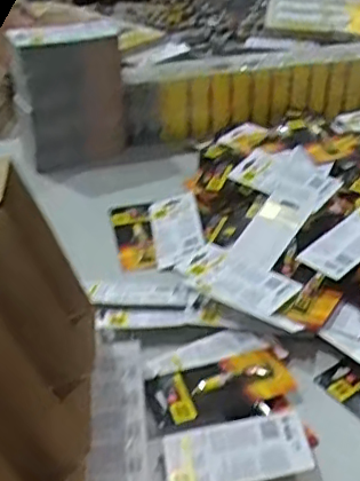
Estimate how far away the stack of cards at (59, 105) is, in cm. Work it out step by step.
Edge pixels: (63, 24), (63, 171)
Real size ≈ 23.7 cm
Apparent size = 171 − 24 = 147 px
Focal length ≈ 660 px
Distance = focal length × real size / apparent size = 660 × 23.7 / 147 = 106.4 cm
